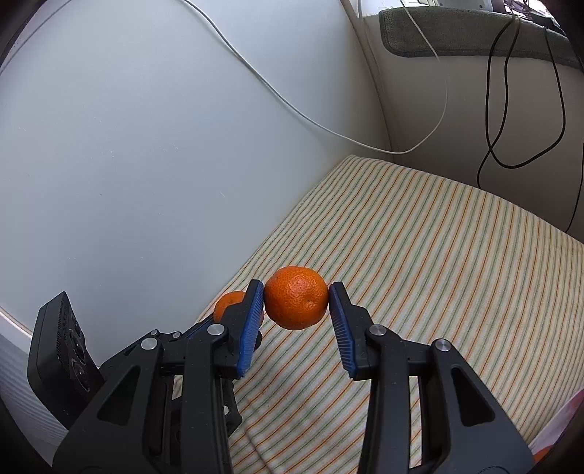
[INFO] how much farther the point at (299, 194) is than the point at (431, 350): 24 cm.
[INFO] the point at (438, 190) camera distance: 21 cm.
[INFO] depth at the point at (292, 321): 11 cm.
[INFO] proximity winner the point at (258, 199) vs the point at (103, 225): The point at (103, 225).
